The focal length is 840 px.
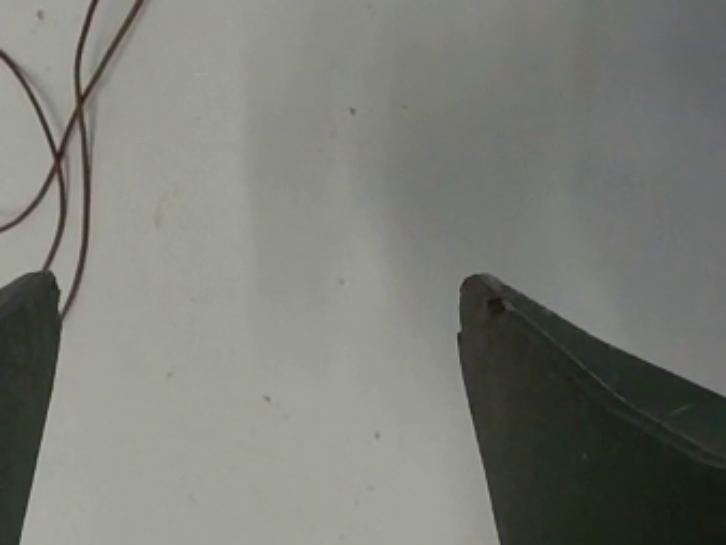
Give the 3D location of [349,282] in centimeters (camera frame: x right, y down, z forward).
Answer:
(-0.4, 0.2, 21.5)

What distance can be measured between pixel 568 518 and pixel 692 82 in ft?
0.31

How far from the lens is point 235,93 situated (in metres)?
0.22

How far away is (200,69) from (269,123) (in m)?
0.03

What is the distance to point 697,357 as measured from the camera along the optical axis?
0.17 metres

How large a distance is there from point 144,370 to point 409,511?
0.322ft

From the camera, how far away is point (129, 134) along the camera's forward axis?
0.25 metres

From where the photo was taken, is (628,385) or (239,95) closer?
(628,385)

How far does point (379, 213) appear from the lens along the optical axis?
206mm

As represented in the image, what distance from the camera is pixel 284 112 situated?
21.5cm

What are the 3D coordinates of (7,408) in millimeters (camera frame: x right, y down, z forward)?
(-51, 20, 117)

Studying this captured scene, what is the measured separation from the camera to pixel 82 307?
0.28 m

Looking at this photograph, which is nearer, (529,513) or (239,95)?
(529,513)

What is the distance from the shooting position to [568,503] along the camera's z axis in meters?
0.10

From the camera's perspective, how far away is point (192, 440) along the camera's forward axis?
10.36 inches

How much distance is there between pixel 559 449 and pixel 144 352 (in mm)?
186

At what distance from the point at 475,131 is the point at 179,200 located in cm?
9.7

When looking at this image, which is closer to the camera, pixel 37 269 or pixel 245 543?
pixel 245 543

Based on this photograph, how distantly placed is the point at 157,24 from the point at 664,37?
0.14m

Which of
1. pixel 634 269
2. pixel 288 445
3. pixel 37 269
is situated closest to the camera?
pixel 634 269

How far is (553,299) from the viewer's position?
0.19 metres

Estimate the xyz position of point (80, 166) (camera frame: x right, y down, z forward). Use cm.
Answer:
(-9.2, -3.5, 26.5)

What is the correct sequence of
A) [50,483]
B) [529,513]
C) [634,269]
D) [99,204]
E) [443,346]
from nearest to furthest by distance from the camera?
1. [529,513]
2. [634,269]
3. [443,346]
4. [99,204]
5. [50,483]
